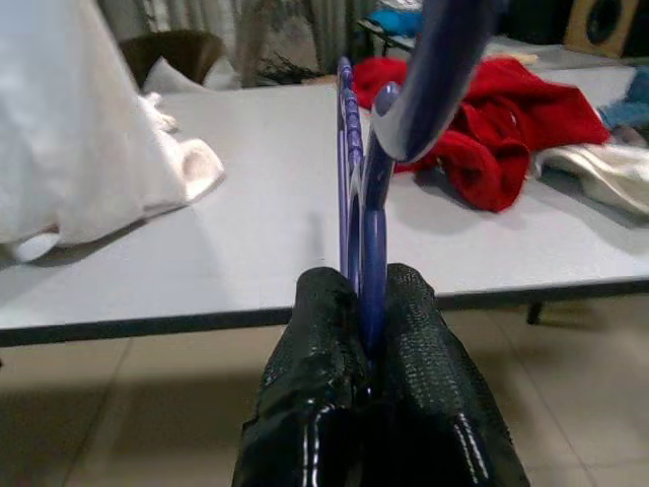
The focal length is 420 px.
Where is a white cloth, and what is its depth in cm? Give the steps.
Position in the image: (611, 171)
Opposite edges: (589, 196), (597, 145)
Size in the image = √((597 − 589)² + (196 − 145)²) = 52 px
Actual size ≈ 4.5 cm
Distance = focal length × actual size ÷ size in the image = 420 × 4.5 ÷ 52 = 36.3 cm
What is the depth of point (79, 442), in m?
0.962
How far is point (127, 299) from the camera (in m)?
0.277
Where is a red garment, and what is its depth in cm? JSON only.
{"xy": [512, 116], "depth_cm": 38.5}
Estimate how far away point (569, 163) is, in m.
0.384
